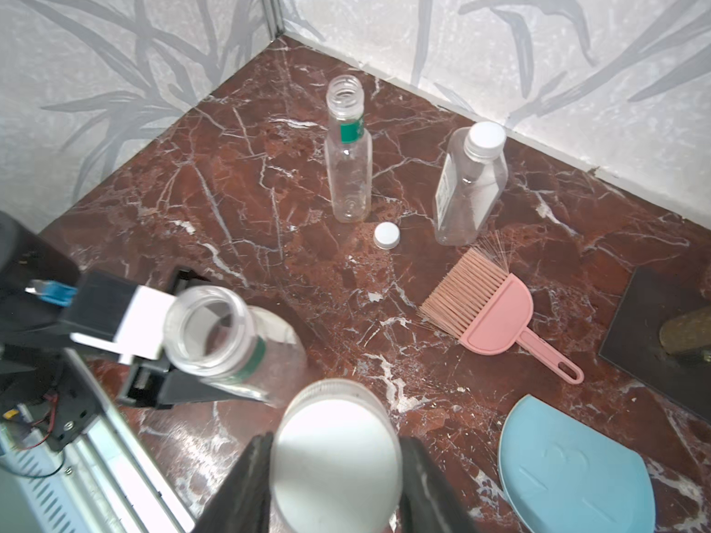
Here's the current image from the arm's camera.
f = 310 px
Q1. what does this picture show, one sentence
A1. It's a robot workspace seen from above, with clear bottles, a white cap and a pink brush on a marbled tabletop.

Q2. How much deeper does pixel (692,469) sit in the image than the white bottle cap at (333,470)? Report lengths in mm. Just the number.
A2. 275

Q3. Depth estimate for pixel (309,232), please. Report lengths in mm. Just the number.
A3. 502

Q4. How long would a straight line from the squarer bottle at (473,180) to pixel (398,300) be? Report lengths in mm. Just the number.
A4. 176

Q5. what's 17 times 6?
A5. It's 102.

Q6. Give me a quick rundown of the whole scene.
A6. A reddish-brown marbled surface holds clear bottles, a loose white cap, a pink brush and a light blue flat piece. A gripper at the bottom holds something with a round white top, and another mechanism on the left holds an open clear bottle. The walls behind are pale with a grey leaf pattern.

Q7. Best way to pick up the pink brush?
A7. Grip it by the handle and keep clear of the bristles.

